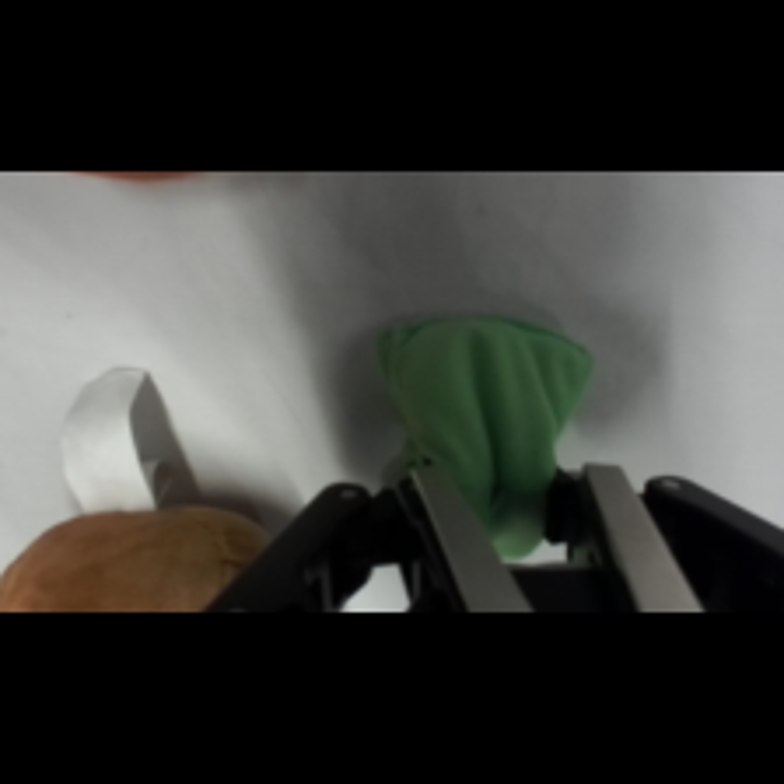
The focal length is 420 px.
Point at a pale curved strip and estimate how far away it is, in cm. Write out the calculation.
Location: (117, 439)
Endpoints: (91, 382), (141, 508)
Apparent size = sqrt((141 - 91)**2 + (508 - 382)**2) = 136 px
True size ~ 4.9 cm
Depth = focal length * true size / apparent size = 420 * 4.9 / 136 = 15.1 cm
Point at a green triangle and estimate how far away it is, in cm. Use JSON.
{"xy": [491, 421], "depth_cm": 12.8}
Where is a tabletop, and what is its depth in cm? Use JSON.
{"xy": [264, 281], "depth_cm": 14.6}
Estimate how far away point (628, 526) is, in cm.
9.0
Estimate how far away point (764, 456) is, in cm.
17.0
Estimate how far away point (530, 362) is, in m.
0.133
